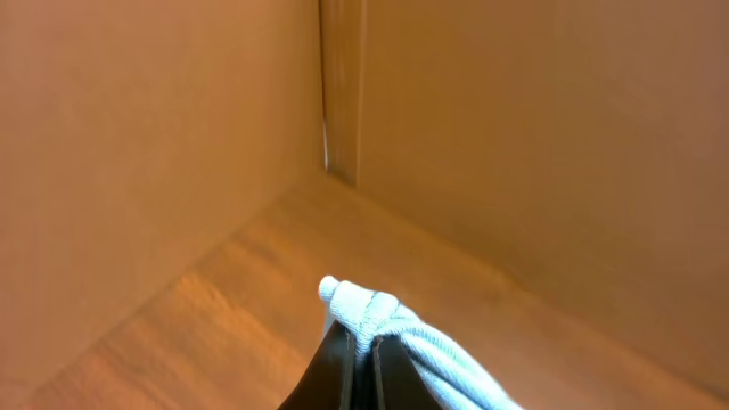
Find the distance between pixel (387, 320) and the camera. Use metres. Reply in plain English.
It's about 0.091 meters away.
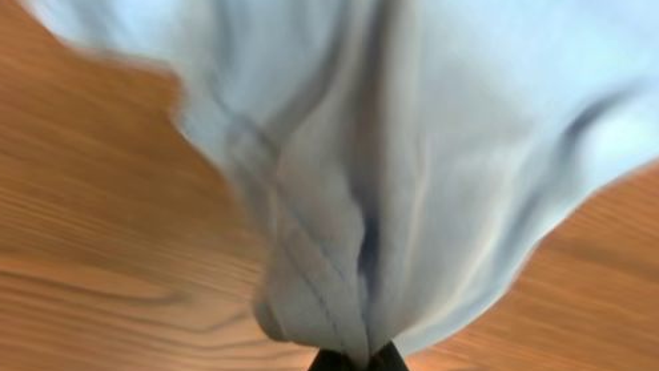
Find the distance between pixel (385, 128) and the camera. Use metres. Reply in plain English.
It's about 0.208 meters away.
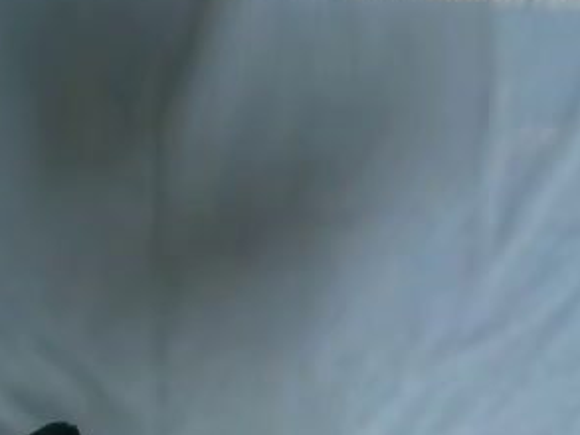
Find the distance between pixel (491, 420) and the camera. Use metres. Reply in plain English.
It's about 0.263 meters away.
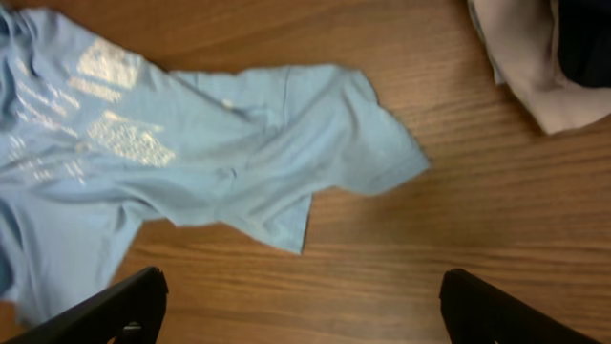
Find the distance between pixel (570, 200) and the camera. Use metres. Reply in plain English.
It's about 0.233 meters away.
